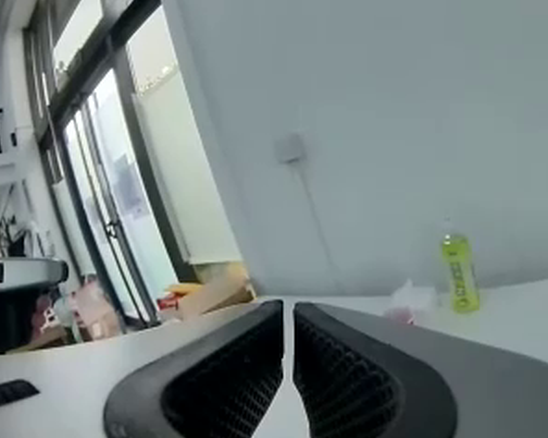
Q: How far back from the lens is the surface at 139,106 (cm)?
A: around 174.2 centimeters
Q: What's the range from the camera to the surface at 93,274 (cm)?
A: around 299.6 centimeters
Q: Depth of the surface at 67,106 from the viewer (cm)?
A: around 228.4 centimeters
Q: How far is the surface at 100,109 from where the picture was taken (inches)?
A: around 79.4 inches
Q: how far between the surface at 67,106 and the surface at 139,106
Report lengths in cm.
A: around 127.7 centimeters
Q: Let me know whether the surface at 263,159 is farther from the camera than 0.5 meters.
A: yep
